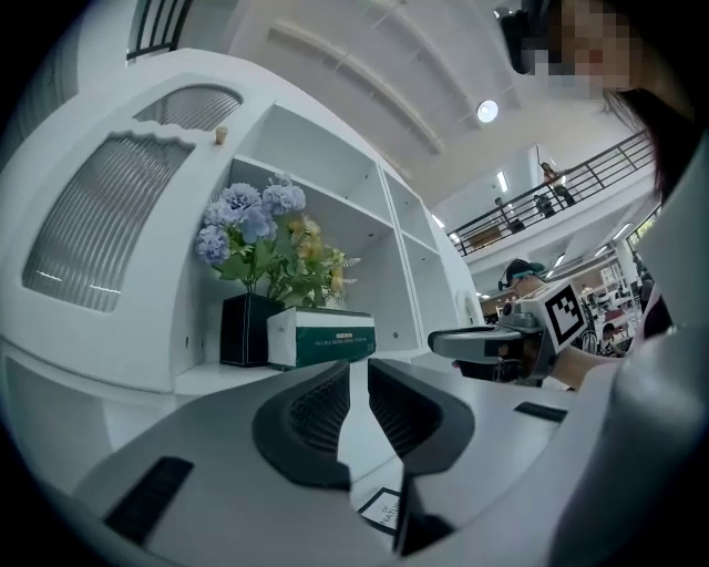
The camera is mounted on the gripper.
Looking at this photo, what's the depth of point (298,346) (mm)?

178 mm.

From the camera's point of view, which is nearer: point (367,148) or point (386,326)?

Point (386,326).

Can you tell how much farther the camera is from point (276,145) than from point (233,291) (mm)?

123 mm.

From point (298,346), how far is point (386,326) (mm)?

279 mm.

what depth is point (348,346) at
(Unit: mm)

238 mm.

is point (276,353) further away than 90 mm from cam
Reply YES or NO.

YES.

